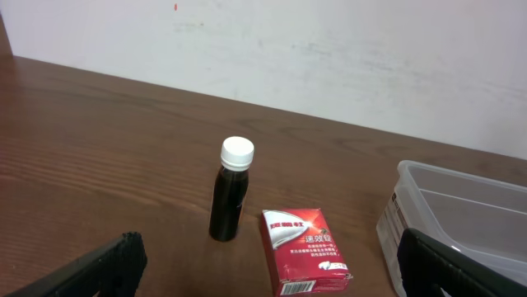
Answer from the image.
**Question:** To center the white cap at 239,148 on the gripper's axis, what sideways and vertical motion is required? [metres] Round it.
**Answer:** Move 0.02 m left and 0.03 m down.

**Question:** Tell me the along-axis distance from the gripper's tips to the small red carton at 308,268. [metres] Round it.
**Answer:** Close to 0.10 m.

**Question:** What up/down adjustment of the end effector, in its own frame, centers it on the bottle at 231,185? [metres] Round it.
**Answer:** You'd move 0.07 m down.

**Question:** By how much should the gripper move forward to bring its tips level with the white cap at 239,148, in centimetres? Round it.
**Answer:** The white cap at 239,148: 14 cm.

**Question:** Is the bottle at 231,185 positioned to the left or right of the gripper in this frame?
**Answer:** Should be left.

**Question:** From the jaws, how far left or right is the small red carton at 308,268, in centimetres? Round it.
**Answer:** About 4 cm right, I think.

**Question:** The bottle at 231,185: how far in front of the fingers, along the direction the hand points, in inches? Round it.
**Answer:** Still 5 in.

